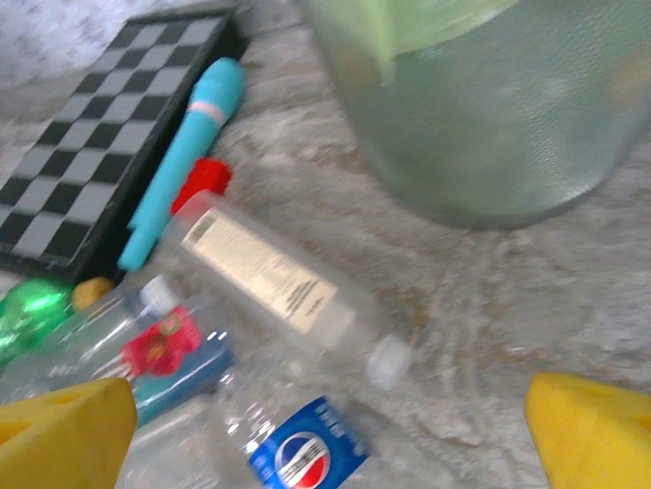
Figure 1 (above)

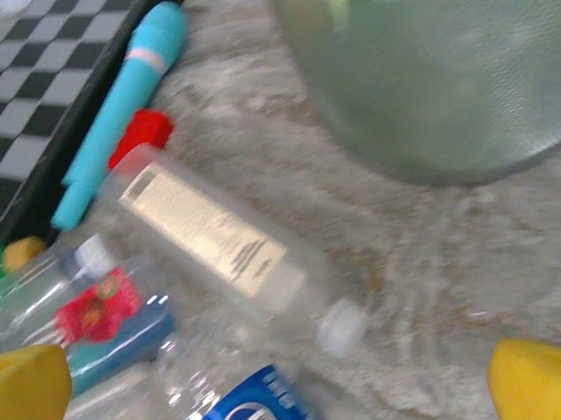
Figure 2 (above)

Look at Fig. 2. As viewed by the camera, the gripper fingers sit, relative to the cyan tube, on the right.
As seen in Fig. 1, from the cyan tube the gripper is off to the right.
